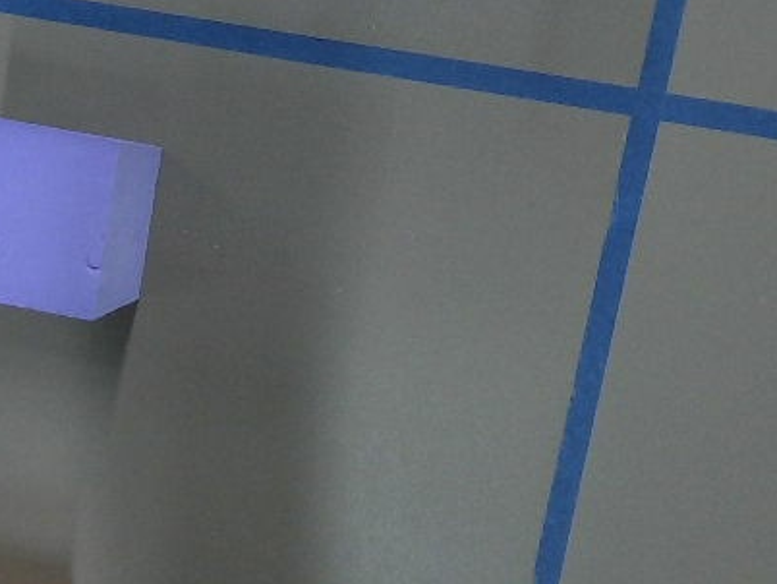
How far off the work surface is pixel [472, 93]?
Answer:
approx. 0.0cm
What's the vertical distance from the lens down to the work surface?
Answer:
approx. 34.2cm
